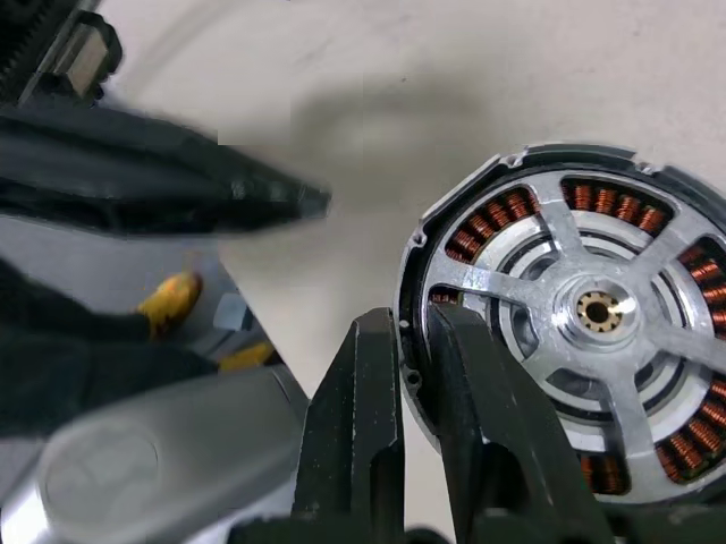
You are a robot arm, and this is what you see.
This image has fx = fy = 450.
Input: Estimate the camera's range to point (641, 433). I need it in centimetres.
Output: approx. 8 cm
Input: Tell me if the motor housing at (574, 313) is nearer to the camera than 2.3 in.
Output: no
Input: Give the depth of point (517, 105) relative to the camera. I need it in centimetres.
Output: approx. 16 cm
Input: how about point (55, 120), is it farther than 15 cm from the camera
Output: no
